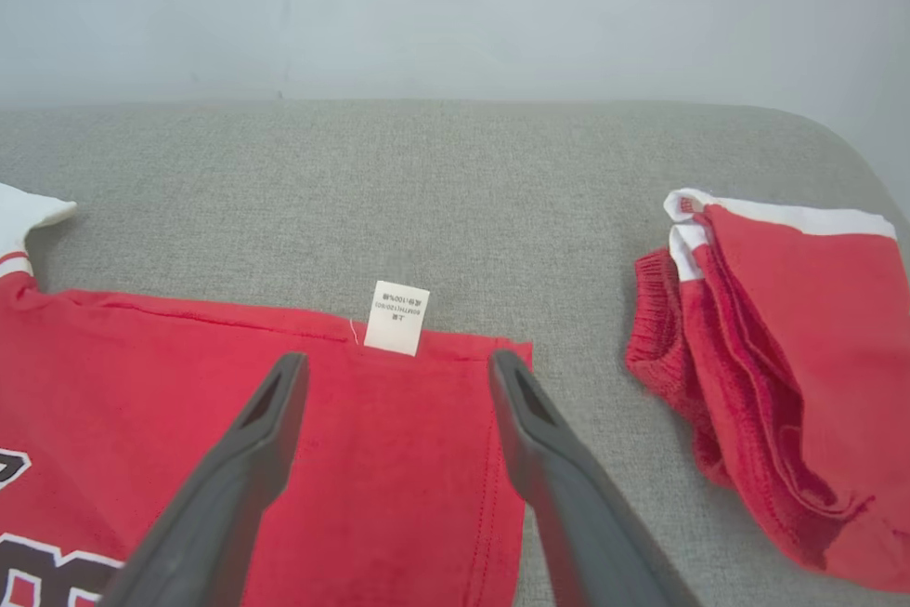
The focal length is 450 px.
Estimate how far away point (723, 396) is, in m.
0.177
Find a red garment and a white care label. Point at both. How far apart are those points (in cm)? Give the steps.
Red garment: at (856, 465), depth ≈ 16.2 cm
White care label: at (398, 300), depth ≈ 21.5 cm
Gap across the image ≈ 18.5 cm
Depth gap = 21.5 − 16.2 = 5.3 cm
Total distance = √(gap across the image² + depth gap²) = √(18.5² + 5.3²) = 19.2 cm
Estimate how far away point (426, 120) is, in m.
0.332
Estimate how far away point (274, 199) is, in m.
0.278
